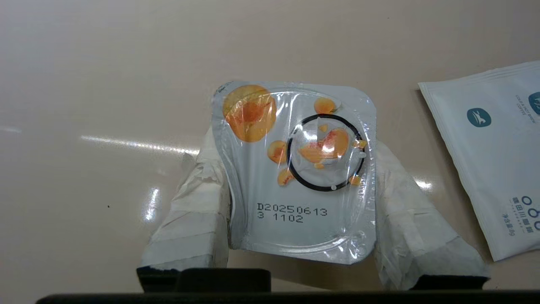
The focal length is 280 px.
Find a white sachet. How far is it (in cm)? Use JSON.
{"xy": [498, 156], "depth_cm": 14.2}
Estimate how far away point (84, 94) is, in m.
0.198
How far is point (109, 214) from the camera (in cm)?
16.8
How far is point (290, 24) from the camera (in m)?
0.191
